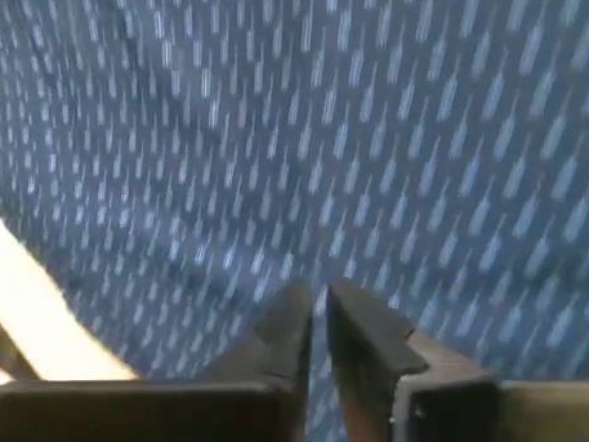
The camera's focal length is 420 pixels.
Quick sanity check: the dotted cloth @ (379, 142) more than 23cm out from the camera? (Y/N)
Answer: N
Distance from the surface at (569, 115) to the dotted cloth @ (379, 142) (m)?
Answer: They're about 0.065m apart.
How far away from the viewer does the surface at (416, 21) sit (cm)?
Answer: The surface at (416, 21) sits about 15.6cm away.
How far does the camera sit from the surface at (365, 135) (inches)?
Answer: That's 6.8in.
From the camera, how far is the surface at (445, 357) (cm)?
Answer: The depth is 6.5cm.
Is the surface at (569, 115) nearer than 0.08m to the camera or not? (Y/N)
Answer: N
